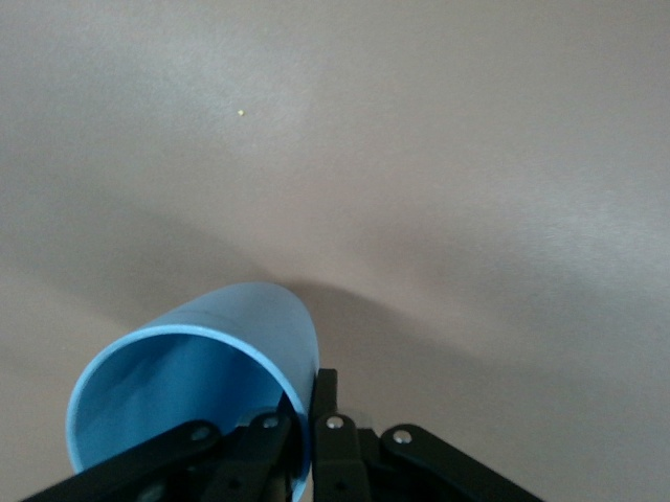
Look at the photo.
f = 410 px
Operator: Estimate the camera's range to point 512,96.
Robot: About 21.8 centimetres
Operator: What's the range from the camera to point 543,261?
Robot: About 23.4 centimetres
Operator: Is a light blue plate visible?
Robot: No
